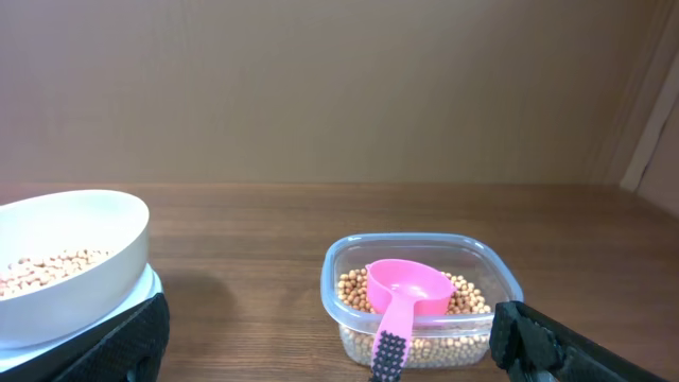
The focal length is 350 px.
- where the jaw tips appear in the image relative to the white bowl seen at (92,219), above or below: Below.
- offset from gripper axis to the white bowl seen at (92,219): Left by 25.8 centimetres, then down by 10.5 centimetres.
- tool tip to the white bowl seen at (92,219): 36.8 centimetres.
